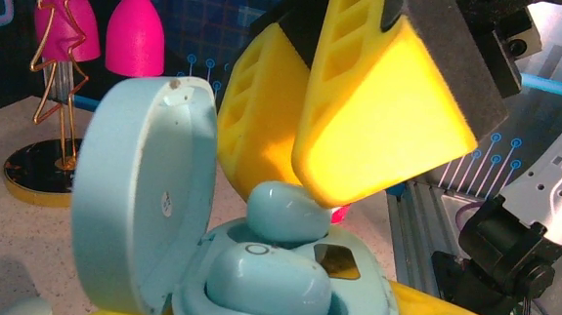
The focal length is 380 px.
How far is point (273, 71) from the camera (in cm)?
11.3
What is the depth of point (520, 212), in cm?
37.6
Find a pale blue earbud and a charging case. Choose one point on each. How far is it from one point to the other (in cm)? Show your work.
Pale blue earbud: pixel (278, 285), depth: about 5.5 cm
Charging case: pixel (146, 252), depth: about 6.1 cm
Gap across the image: about 2.1 cm
Depth gap = 6.1 - 5.5 = 0.6 cm
Total distance = sqrt(gap across the image^2 + depth gap^2) = sqrt(2.1^2 + 0.6^2) = 2.2 cm
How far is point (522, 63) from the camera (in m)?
0.619
